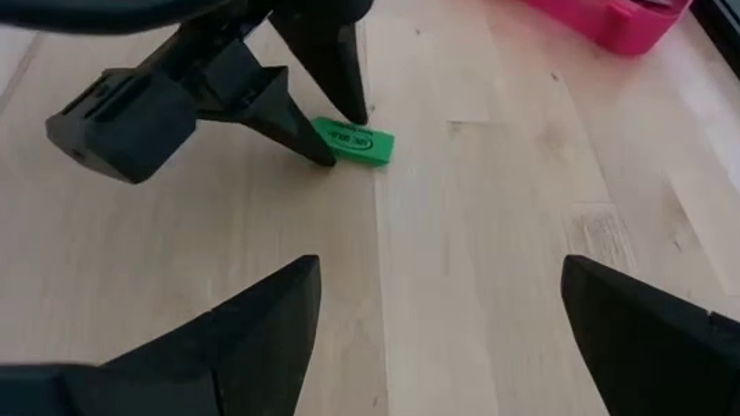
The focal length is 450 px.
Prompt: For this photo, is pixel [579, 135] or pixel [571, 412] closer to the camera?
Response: pixel [571, 412]

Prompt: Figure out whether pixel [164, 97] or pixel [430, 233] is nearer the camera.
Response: pixel [164, 97]

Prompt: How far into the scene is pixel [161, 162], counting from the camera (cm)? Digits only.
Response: 14.9

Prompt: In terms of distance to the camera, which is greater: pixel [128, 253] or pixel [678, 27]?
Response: pixel [678, 27]

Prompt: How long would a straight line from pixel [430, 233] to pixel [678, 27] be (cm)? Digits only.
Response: 32.3

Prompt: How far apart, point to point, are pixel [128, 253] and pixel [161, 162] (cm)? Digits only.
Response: 7.4

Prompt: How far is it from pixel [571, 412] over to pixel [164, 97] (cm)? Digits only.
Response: 20.1

